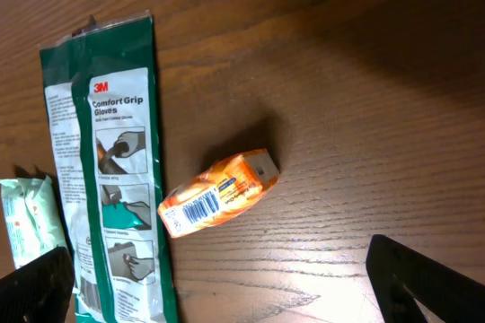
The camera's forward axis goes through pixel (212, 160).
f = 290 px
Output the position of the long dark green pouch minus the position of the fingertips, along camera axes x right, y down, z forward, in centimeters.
(-9.9, -12.0, 15.8)
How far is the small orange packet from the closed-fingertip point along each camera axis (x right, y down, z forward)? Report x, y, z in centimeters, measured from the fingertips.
(0.7, -1.6, 7.7)
